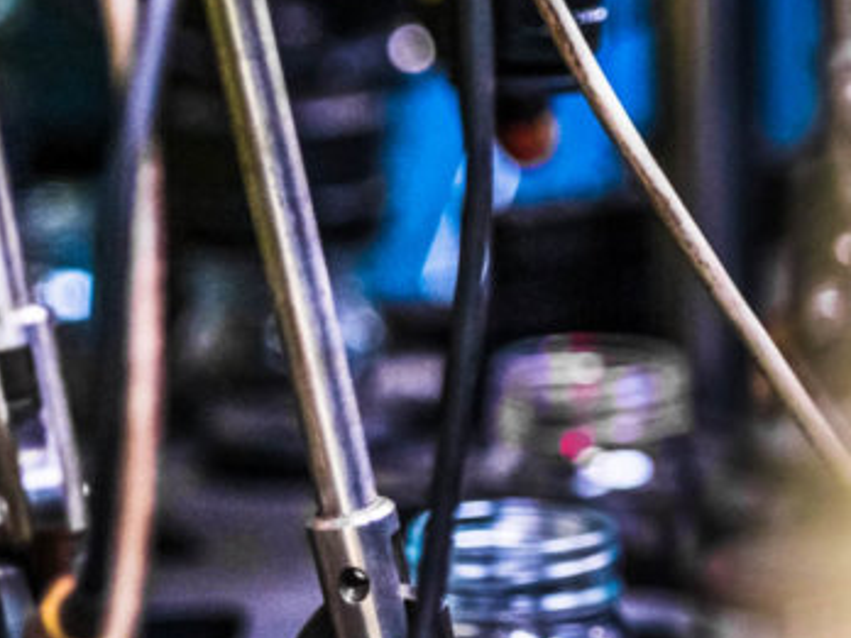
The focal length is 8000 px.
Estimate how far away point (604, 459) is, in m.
1.651
